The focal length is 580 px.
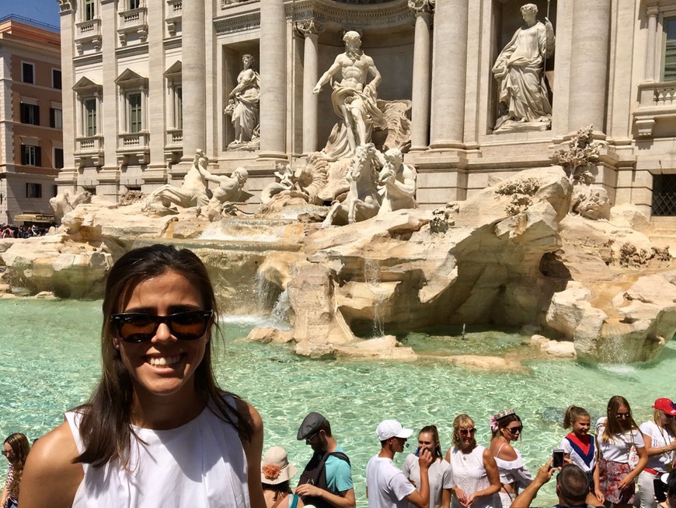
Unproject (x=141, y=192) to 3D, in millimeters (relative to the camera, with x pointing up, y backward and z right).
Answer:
(2073, -19516, -6625)

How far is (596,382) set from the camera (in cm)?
644

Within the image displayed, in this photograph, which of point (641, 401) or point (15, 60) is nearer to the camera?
point (641, 401)

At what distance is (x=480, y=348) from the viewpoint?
8055 mm

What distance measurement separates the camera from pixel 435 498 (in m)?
3.01

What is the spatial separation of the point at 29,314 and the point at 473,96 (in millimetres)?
10479

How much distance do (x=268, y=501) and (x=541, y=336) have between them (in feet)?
21.4

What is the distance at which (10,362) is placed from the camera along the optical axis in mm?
7090

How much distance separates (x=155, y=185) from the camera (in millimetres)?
19641

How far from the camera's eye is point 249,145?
58.1ft

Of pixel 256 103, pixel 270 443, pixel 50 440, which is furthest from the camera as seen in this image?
pixel 256 103

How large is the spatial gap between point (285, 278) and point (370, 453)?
4835mm

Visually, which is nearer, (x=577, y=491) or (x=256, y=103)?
(x=577, y=491)

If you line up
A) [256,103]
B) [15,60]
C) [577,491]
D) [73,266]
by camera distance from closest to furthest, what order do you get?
[577,491] → [73,266] → [256,103] → [15,60]

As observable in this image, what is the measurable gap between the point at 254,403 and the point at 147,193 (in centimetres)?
1528

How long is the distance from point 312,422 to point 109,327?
178cm

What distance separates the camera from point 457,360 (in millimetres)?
6980

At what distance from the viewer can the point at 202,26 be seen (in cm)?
1808

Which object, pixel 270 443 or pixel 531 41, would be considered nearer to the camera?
pixel 270 443

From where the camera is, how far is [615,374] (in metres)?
6.77

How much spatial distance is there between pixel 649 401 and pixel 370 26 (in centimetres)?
1345

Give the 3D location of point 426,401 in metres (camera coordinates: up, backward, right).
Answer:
(-1.44, -5.66, 0.87)

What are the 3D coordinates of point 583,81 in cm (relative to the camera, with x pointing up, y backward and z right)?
(357, -1197, 509)
